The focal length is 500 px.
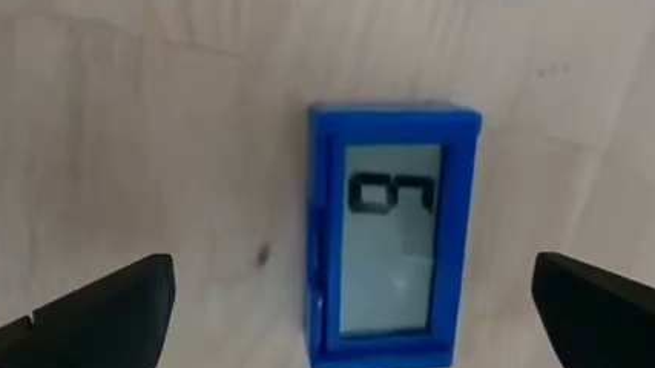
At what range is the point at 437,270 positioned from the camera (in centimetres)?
11.5

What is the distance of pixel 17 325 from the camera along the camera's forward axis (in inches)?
2.70

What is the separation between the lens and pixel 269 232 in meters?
0.117

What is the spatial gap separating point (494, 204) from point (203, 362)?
8.3cm

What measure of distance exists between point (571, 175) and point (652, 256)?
0.125 ft

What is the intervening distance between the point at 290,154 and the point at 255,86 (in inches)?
0.67

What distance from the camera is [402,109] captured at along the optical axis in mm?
116

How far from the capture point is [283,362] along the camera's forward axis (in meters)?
0.126

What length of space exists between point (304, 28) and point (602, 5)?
0.233 feet

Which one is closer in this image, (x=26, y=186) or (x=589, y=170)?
(x=26, y=186)

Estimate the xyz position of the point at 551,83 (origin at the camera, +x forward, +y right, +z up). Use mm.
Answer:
(122, 54, 24)

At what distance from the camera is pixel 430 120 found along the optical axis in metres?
0.106

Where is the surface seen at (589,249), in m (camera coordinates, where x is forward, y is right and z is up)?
(0.136, 0.070, -0.018)

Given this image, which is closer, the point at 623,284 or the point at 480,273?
the point at 623,284

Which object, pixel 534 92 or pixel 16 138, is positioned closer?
pixel 16 138

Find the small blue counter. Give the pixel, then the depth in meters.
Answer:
(394, 235), 0.111 meters

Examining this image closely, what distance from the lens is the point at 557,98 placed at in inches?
4.84

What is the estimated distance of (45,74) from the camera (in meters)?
0.099
